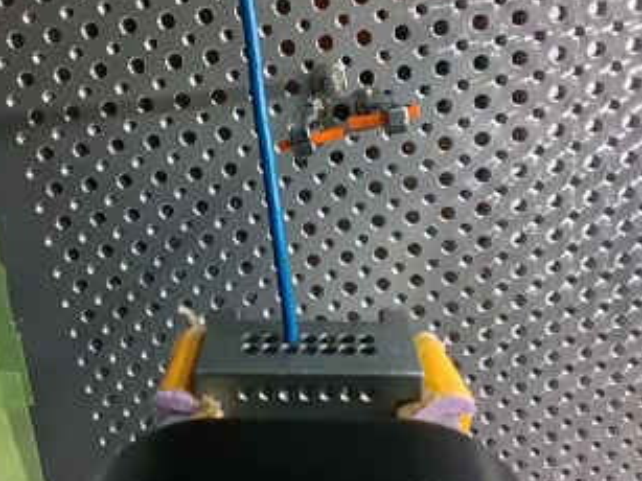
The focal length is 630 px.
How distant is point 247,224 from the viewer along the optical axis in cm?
36.0

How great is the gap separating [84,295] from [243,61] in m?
0.167

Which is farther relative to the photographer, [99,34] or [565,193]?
[565,193]

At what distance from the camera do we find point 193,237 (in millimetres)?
362

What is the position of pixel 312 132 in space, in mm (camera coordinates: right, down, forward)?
(-3, -34, 197)

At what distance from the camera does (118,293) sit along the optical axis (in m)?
0.373

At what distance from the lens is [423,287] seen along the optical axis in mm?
374

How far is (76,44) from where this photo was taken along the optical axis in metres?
0.328

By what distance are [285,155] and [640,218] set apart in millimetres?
204

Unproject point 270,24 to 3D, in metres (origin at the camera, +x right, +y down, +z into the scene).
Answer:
(-0.026, -0.111, 0.327)

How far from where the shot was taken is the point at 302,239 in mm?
364

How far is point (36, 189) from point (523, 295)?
11.35 inches

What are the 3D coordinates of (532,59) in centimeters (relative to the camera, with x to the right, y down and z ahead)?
(11.0, -9.4, 33.5)

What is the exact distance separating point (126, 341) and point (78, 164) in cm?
11.2

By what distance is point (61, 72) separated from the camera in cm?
33.4

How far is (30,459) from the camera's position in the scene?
0.410 metres

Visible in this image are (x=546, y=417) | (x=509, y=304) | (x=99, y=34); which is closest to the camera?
(x=99, y=34)

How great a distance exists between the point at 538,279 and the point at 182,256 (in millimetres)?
209

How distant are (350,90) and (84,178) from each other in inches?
6.10

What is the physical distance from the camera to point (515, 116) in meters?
0.344

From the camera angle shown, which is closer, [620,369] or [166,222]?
[166,222]

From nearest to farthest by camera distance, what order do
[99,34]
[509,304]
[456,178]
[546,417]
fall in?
[99,34]
[456,178]
[509,304]
[546,417]
